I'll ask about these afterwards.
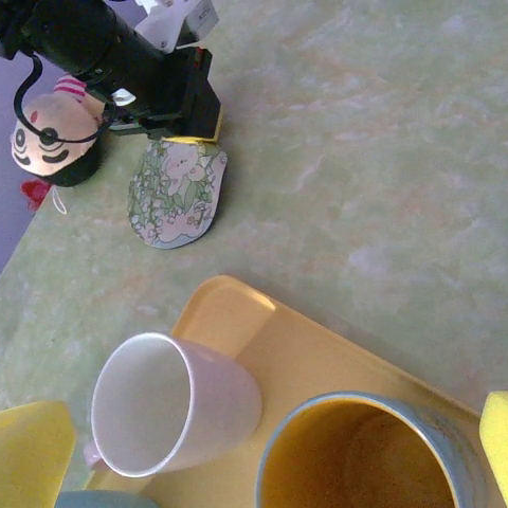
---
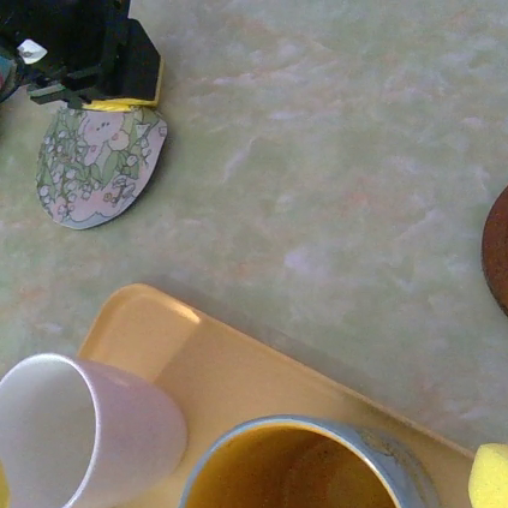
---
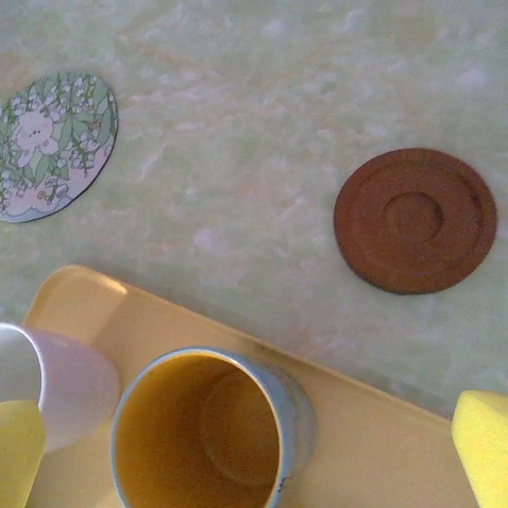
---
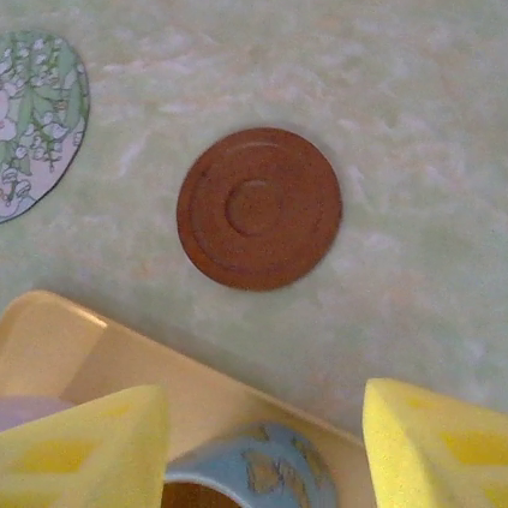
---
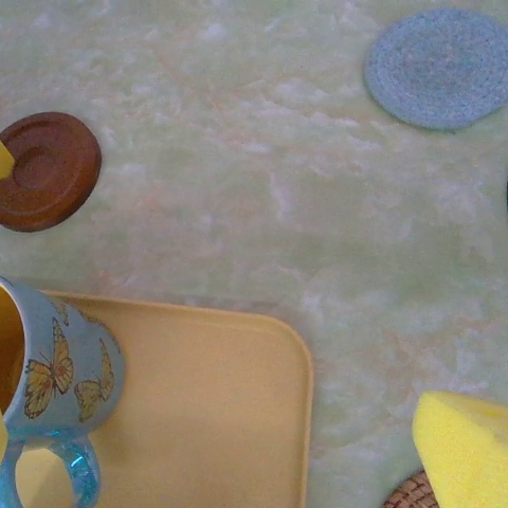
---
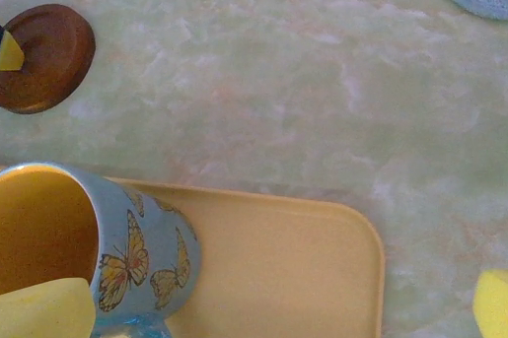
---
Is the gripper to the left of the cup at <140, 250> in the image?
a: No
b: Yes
a

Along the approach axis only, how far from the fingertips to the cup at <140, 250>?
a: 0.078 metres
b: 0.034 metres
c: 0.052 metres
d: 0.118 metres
a

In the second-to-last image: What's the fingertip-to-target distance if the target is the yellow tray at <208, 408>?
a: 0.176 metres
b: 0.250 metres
a

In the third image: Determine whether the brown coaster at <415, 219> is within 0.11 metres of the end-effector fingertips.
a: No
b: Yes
a

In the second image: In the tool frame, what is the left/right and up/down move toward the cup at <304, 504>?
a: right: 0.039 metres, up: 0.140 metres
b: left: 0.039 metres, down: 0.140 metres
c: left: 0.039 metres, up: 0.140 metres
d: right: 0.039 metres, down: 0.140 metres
d

